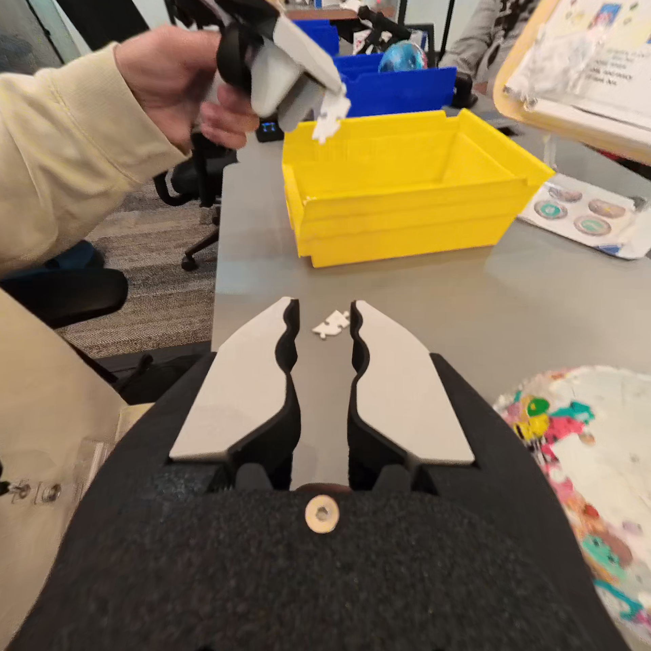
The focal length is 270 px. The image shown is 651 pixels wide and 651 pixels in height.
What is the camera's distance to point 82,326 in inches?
45.48

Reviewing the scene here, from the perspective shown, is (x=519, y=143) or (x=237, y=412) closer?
(x=237, y=412)

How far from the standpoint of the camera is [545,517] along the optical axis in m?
0.053

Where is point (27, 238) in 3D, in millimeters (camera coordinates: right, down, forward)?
(-285, -83, 261)

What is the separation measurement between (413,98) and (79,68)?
0.708m

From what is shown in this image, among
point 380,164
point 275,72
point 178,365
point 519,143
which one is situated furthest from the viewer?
point 519,143

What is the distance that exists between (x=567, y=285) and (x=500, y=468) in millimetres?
393

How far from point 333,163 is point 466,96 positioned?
0.583 m

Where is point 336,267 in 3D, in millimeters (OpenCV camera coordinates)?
(14, -77, 365)

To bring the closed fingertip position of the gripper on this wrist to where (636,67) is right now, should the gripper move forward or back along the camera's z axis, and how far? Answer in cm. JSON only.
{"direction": "forward", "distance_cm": 14.9}

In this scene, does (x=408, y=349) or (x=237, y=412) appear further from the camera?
(x=408, y=349)

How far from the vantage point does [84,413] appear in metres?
0.232

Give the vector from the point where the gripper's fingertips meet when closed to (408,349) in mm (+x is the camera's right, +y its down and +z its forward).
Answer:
(29, 19, -48)

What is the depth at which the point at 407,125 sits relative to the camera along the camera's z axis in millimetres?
420

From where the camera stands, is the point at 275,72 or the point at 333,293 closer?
the point at 275,72

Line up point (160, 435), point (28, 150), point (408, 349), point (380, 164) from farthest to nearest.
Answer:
1. point (380, 164)
2. point (28, 150)
3. point (408, 349)
4. point (160, 435)

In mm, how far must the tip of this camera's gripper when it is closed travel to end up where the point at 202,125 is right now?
230

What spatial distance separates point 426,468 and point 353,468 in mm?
181

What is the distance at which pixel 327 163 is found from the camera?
44.0 cm

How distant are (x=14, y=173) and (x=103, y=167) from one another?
0.063 meters

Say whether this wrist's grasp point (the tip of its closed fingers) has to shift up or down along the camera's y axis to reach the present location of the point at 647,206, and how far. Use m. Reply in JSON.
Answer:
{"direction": "up", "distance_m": 0.158}

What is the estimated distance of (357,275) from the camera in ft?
1.171

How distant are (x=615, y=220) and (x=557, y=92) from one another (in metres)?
0.204

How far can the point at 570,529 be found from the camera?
0.168 ft

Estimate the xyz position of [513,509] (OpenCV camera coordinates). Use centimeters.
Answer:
(3.7, 3.6, 5.4)

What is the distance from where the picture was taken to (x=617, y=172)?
0.507 meters

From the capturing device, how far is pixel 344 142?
0.423 m
